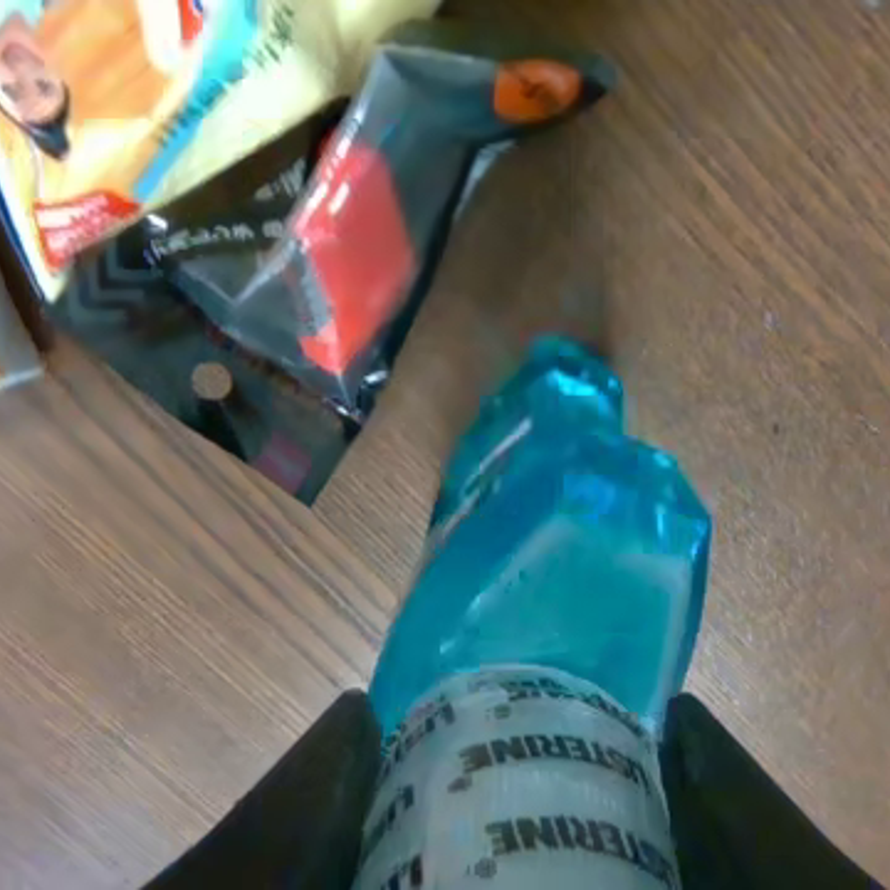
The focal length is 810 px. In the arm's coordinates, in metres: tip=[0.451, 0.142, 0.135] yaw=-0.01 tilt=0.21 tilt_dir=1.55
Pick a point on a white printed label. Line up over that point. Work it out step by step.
White printed label: pixel (525, 797)
Spot straight below the gripper: (510, 736)
Offset right in the image ≈ 0.001 m
Offset up in the image ≈ 0.006 m (measured parallel to the ground, though from here the point appears below the landing spot)
Image right, in the arm's axes = (cos(yaw), sin(yaw)) = (cos(-0.01), sin(-0.01)) = (1.000, -0.010)
Image up, in the arm's axes = (-sin(yaw), cos(yaw)) = (0.010, 1.000)
Move = offset right * image right + offset up * image up = 0.001 * (1.000, -0.010) + 0.006 * (0.010, 1.000) = (0.001, 0.006) m
Target = tip + move = (0.451, 0.142) + (0.001, 0.006) = (0.452, 0.148) m
Distance to move = sqrt(0.001^2 + 0.006^2) = 0.006 m
Lined up before moving (within 0.02 m)? 0.006 < 0.02, so yes
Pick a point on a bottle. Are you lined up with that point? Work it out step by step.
Bottle: pixel (557, 557)
Spot straight below the gripper: (510, 736)
Offset right in the image ≈ 0.006 m
Offset up in the image ≈ 0.013 m
Image right, in the arm's axes = (cos(yaw), sin(yaw)) = (cos(-0.01), sin(-0.01)) = (1.000, -0.010)
Image up, in the arm's axes = (-sin(yaw), cos(yaw)) = (0.010, 1.000)
Move = offset right * image right + offset up * image up = 0.006 * (1.000, -0.010) + 0.013 * (0.010, 1.000) = (0.006, 0.013) m
Target = tip + move = (0.451, 0.142) + (0.006, 0.013) = (0.457, 0.155) m
Distance to move = sqrt(0.006^2 + 0.013^2) = 0.014 m
Lined up (within 0.02 m)? 0.014 < 0.02, so yes
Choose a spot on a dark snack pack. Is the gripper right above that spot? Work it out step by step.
Dark snack pack: pixel (347, 248)
Spot straight below the gripper: (510, 736)
Offset right in the image ≈ -0.040 m
Offset up in the image ≈ 0.058 m
Image right, in the arm's axes = (cos(yaw), sin(yaw)) = (cos(-0.01), sin(-0.01)) = (1.000, -0.010)
Image up, in the arm's axes = (-sin(yaw), cos(yaw)) = (0.010, 1.000)
Move = offset right * image right + offset up * image up = -0.040 * (1.000, -0.010) + 0.058 * (0.010, 1.000) = (-0.039, 0.058) m
Target = tip + move = (0.451, 0.142) + (-0.039, 0.058) = (0.412, 0.200) m
Distance to move = sqrt((-0.039)^2 + 0.058^2) = 0.070 m
Lined up (within 0.02 m)? 0.070 >= 0.02, so no
